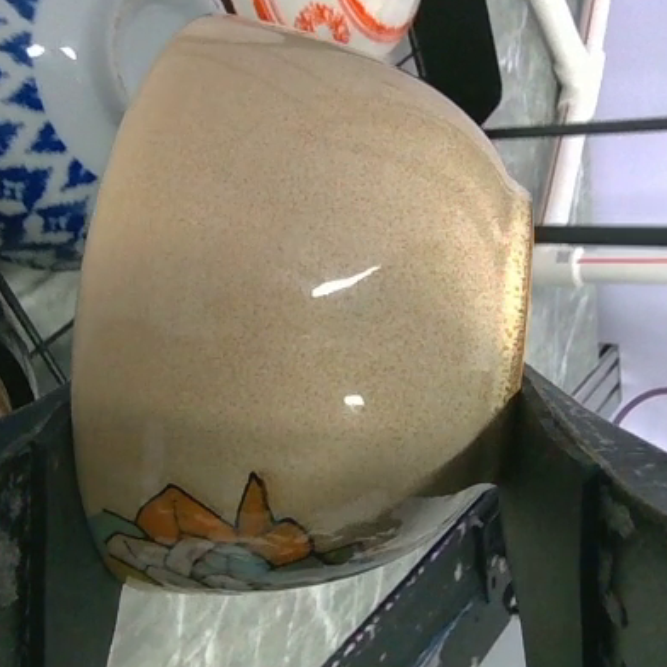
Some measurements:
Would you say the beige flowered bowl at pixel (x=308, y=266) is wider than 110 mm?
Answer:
no
